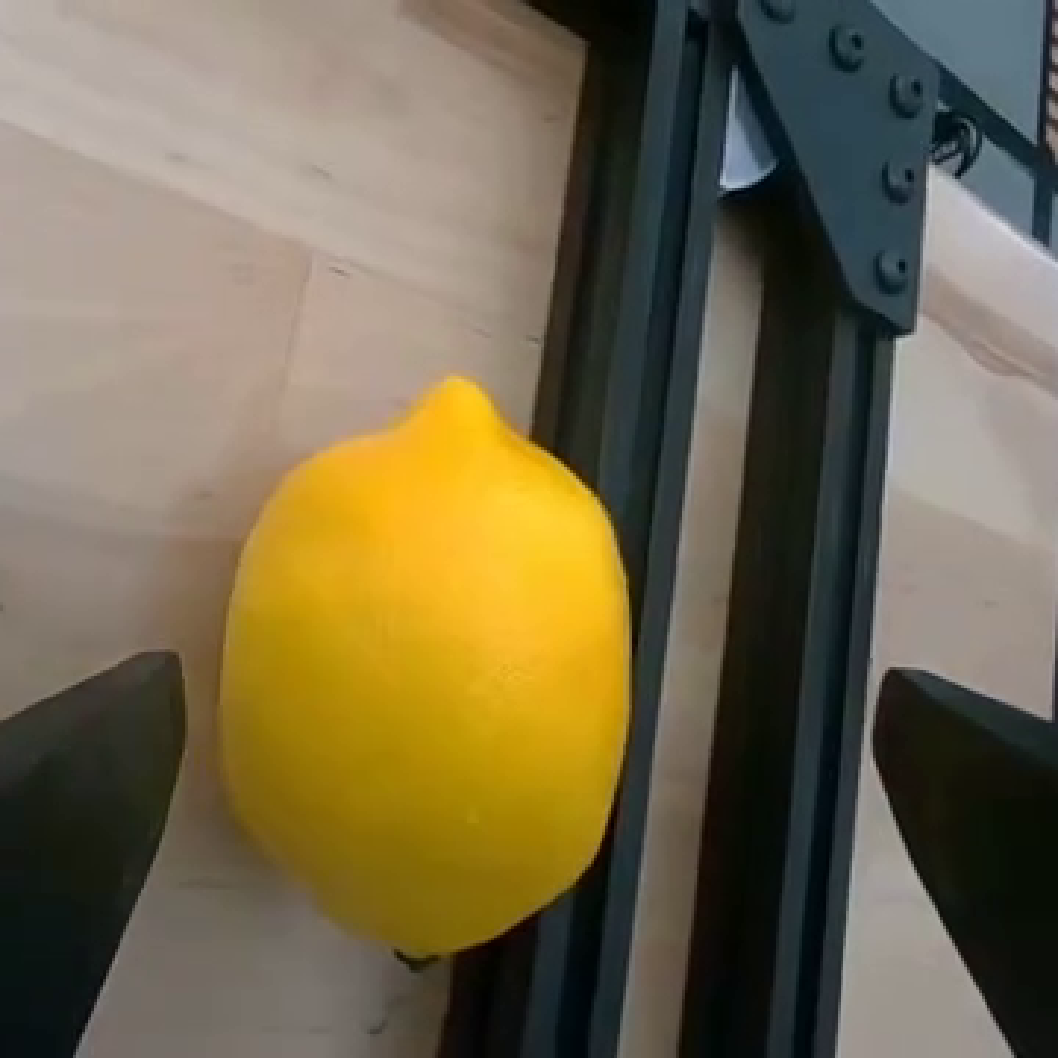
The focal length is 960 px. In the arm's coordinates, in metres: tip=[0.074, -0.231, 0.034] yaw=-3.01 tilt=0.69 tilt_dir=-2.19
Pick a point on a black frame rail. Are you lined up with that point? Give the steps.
Black frame rail: at (639, 442)
Spot straight below the gripper: (538, 696)
Error right in the image: about 0.047 m
Error up in the image: about 0.042 m
Image right, in the arm's axes = (cos(yaw), sin(yaw)) = (cos(-3.01), sin(-3.01)) = (-0.991, -0.131)
Image up, in the arm's axes = (-sin(yaw), cos(yaw)) = (0.131, -0.991)
Move = error right * image right + error up * image up = 0.047 * (-0.991, -0.131) + 0.042 * (0.131, -0.991) = (-0.041, -0.048) m
Goal = tip + move = (0.074, -0.231) + (-0.041, -0.048) = (0.033, -0.279) m
Distance to move = sqrt((-0.041)^2 + (-0.048)^2) = 0.063 m
Lined up (within 0.02 m)? 0.063 >= 0.02, so no
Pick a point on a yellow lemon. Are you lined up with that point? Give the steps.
Yellow lemon: at (424, 706)
Spot straight below the gripper: (538, 696)
Error right in the image: about -0.012 m
Error up in the image: about 0.000 m
Image right, in the arm's axes = (cos(yaw), sin(yaw)) = (cos(-3.01), sin(-3.01)) = (-0.991, -0.131)
Image up, in the arm's axes = (-sin(yaw), cos(yaw)) = (0.131, -0.991)
Move = error right * image right + error up * image up = -0.012 * (-0.991, -0.131) + 0.000 * (0.131, -0.991) = (0.012, 0.002) m
Goal = tip + move = (0.074, -0.231) + (0.012, 0.002) = (0.086, -0.229) m
Distance to move = sqrt(0.012^2 + 0.002^2) = 0.012 m
Lined up (within 0.02 m)? 0.012 < 0.02, so yes
